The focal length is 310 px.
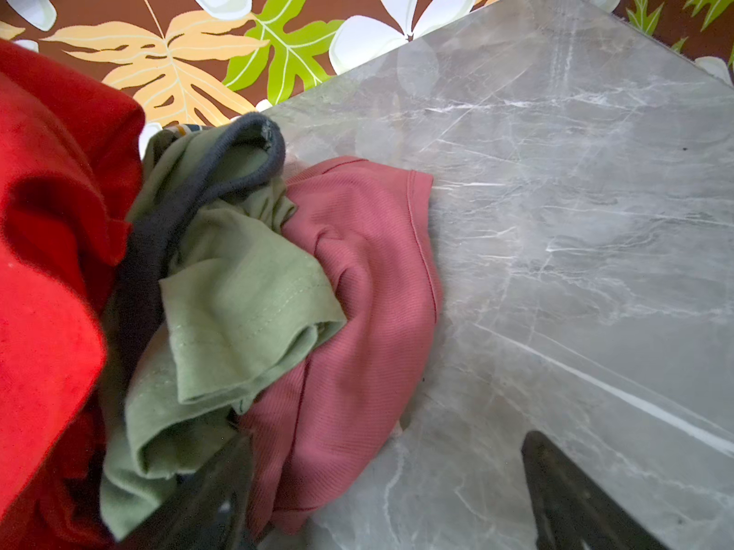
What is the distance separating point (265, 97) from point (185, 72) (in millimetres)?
104

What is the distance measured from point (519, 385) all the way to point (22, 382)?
0.699 feet

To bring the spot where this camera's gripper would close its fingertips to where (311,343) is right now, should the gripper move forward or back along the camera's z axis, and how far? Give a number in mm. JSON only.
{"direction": "forward", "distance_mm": 34}

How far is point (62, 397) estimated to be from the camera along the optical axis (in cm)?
10.3

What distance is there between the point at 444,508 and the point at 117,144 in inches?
8.76

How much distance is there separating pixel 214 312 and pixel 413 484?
0.130m

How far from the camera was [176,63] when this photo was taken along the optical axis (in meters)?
0.432

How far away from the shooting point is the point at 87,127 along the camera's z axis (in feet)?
0.432

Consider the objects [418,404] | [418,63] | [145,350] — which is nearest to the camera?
[145,350]

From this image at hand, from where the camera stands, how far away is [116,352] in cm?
13.6

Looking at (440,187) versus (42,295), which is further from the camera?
(440,187)

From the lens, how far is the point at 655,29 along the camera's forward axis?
0.326m

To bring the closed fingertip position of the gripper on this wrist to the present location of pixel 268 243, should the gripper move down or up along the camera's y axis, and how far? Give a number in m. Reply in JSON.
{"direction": "up", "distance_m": 0.063}

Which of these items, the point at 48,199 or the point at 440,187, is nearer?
the point at 48,199

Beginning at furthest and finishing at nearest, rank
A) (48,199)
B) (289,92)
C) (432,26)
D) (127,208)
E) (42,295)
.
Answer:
(289,92) > (432,26) > (127,208) > (42,295) > (48,199)

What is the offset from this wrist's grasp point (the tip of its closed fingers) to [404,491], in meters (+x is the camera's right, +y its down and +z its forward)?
(0.016, 0.058, 0.070)

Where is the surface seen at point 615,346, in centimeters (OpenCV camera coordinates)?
(13.6, 3.7, 16.0)

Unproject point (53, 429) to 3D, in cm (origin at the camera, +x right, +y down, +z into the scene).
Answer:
(-9.8, 4.5, 10.3)

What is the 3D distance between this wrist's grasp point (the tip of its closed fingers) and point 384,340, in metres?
0.078

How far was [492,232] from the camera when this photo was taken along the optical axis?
0.731 feet

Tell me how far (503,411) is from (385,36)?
47.4cm

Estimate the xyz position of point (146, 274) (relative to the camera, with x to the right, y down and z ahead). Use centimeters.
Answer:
(-9.1, 0.0, 13.4)

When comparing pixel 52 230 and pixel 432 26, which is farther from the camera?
pixel 432 26

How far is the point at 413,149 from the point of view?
0.300 m

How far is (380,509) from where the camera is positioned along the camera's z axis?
0.164 meters

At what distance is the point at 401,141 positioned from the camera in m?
0.313

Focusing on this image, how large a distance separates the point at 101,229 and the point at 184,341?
1.57 inches
